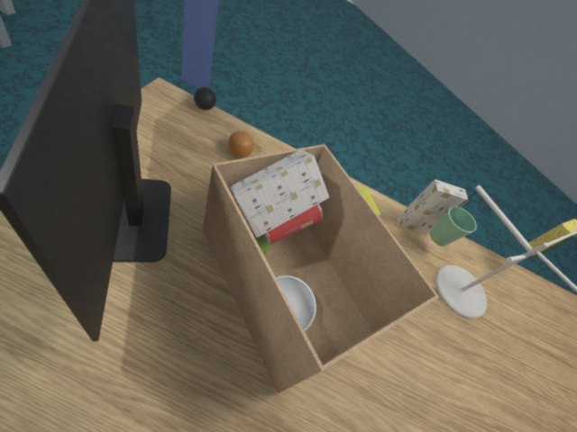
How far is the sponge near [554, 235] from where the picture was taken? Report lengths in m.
0.785 m
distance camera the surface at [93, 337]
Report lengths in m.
0.454 m
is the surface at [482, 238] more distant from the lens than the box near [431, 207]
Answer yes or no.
yes
